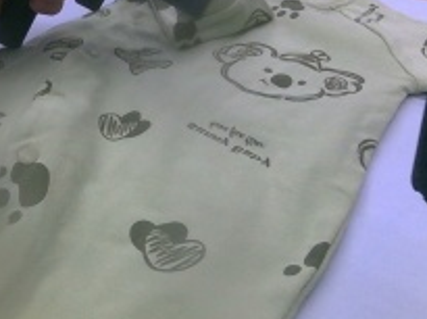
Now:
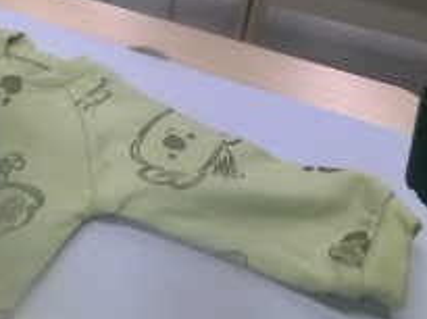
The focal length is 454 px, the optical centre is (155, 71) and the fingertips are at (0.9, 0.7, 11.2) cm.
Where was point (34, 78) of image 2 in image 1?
[309, 2]
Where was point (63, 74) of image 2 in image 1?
[333, 0]
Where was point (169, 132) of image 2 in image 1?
out of view
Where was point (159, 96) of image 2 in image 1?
out of view
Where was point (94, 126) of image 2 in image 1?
[385, 33]
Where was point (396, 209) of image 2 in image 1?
out of view
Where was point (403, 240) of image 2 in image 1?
out of view
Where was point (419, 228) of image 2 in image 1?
out of view
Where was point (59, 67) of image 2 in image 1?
out of view
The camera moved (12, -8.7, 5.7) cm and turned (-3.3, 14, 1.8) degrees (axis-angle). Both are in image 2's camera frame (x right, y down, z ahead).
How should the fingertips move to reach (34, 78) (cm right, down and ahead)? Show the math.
Same point in image 1: (309, 2)
Lens distortion: small
Corrected for the turn = (309, 2) rotated by (3.3, -14, -1.8) degrees = (191, -24)
Disparity in x = 191 - 34 = 157 px
Pixels from centre = 191 - 155 = 36 px
Depth = (focal length * move right - pixels from centre * move ahead) / disparity = (454 * 12 - 36 * 5.7) / 157 = (5448 - 205.2) / 157 = 5242.8 / 157 = 33.4 cm
Right of the camera = (x - centre x) * depth / focal length = (34 - 155) * 33.4 / 454 = -8.9 cm
Down from the camera = (y - centre y) * depth / focal length = (78 - 71) * 33.4 / 454 = 0.5 cm
Offset = (right, down, depth) - fingertips = (-8.9, 0.5, 33.4) - (0.9, 0.7, 11.2) = (-9.8, -0.2, 22.2) cm
Between the fingers? no
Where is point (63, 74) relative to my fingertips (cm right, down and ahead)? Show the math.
Same point in image 1: (333, 0)
Lens distortion: small
Corrected for the turn = (333, 0) rotated by (3.3, -14, -1.8) degrees = (213, -26)
Disparity in x = 213 - 63 = 150 px
Pixels from centre = 213 - 155 = 58 px
Depth = (focal length * move right - pixels from centre * move ahead) / disparity = (454 * 12 - 58 * 5.7) / 150 = (5448 - 330.6) / 150 = 5117.4 / 150 = 34.1 cm
Right of the camera = (x - centre x) * depth / focal length = (63 - 155) * 34.1 / 454 = -6.9 cm
Down from the camera = (y - centre y) * depth / focal length = (74 - 71) * 34.1 / 454 = 0.2 cm
Offset = (right, down, depth) - fingertips = (-6.9, 0.2, 34.1) - (0.9, 0.7, 11.2) = (-7.8, -0.5, 22.9) cm
Between the fingers? no
